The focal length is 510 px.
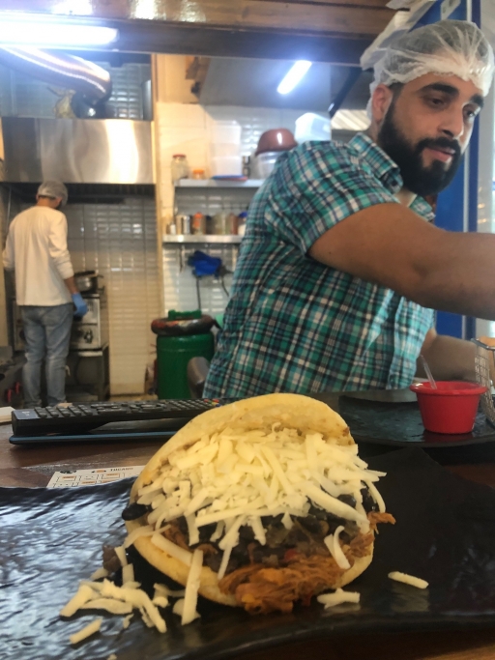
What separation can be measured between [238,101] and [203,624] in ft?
12.7

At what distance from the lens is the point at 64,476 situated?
0.71 meters

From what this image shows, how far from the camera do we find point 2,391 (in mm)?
3109

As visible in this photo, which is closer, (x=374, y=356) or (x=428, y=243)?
(x=428, y=243)

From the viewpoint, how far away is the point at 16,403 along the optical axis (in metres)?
3.50

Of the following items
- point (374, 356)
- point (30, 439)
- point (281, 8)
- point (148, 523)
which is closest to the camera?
point (148, 523)

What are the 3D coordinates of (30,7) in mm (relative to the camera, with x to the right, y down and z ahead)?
(-777, -1156, 1831)

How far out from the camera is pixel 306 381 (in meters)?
1.23

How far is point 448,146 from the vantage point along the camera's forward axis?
134 centimetres

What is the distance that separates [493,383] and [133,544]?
0.68 meters

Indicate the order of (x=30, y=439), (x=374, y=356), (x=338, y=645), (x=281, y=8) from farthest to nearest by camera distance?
(x=281, y=8), (x=374, y=356), (x=30, y=439), (x=338, y=645)

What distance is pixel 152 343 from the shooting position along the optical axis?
4641mm

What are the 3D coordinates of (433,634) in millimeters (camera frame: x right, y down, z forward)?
(136, 222, 374)

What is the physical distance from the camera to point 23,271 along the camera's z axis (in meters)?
3.60

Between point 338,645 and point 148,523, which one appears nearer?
point 338,645

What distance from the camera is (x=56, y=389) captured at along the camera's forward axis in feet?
12.0

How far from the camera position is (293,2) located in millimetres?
1922

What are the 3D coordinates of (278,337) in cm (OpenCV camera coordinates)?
(8, 2, 125)

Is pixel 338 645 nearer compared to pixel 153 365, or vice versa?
pixel 338 645

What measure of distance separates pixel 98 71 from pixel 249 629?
12.4ft

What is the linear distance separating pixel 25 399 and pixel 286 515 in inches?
141

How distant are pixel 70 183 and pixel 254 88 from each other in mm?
1573

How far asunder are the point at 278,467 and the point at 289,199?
0.81 metres
